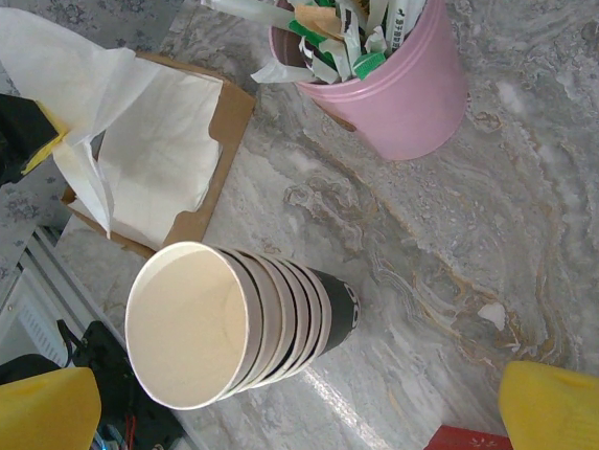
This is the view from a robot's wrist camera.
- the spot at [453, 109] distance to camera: 13.0 inches
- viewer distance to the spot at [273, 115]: 17.8 inches
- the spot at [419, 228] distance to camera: 14.2 inches
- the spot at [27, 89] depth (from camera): 14.1 inches
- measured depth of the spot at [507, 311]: 12.6 inches
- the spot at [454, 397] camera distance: 12.9 inches
